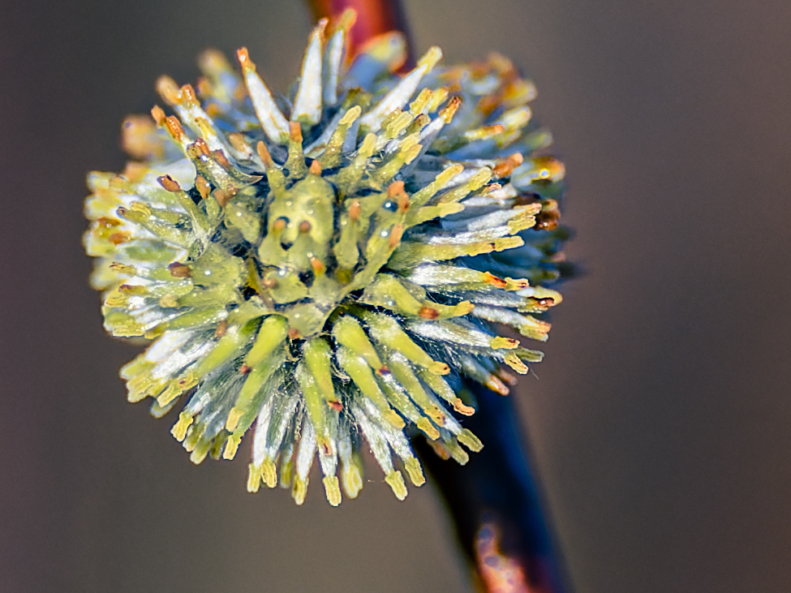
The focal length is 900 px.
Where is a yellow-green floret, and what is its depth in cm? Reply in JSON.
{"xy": [329, 258], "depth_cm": 2.7}
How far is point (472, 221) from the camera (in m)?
0.03
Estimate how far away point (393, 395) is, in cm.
2.8
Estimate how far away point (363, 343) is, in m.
0.03
